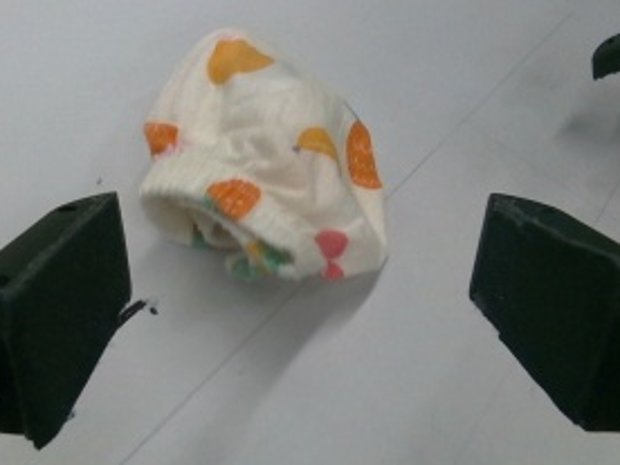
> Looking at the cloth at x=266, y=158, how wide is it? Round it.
Around 8 centimeters
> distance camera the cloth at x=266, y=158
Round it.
Around 18 centimeters
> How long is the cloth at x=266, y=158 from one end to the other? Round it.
Around 12 centimeters
